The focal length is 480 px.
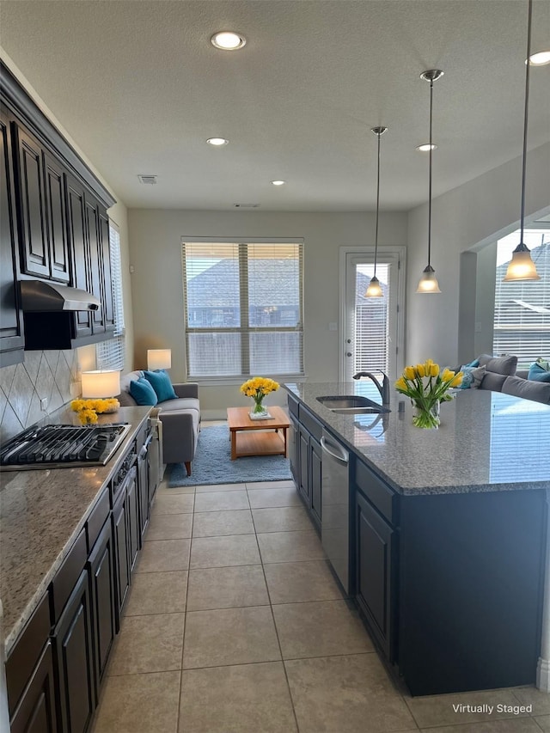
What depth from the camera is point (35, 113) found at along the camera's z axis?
6.66ft

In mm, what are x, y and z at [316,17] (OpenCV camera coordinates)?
(199, -1663, 2275)

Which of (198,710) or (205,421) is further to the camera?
(205,421)

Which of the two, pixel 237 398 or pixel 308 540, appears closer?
pixel 308 540

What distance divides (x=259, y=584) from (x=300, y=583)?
23cm

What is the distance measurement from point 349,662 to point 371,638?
0.58 feet

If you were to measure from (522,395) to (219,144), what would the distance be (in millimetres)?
3350

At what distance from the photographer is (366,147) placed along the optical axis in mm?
4105

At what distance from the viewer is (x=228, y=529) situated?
3402 millimetres

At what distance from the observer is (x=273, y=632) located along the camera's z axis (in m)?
2.31

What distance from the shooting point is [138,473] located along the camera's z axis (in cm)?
292

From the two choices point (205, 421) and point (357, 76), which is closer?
point (357, 76)

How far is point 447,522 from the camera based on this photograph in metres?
1.75

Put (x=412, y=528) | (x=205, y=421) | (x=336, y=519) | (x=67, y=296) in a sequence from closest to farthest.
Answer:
(x=412, y=528)
(x=67, y=296)
(x=336, y=519)
(x=205, y=421)

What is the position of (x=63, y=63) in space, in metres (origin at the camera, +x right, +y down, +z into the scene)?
(-1.18, -1.69, 2.66)

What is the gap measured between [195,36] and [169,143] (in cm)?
158

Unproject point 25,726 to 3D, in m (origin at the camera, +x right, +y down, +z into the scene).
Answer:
(-0.58, 0.84, 1.11)

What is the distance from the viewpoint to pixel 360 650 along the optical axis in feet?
7.12

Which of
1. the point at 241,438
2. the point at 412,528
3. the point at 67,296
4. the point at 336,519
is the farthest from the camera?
the point at 241,438

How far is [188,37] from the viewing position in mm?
2424

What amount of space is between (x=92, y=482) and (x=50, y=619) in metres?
0.69

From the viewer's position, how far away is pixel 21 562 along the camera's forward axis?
4.31ft

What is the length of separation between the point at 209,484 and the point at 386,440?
2.43 m
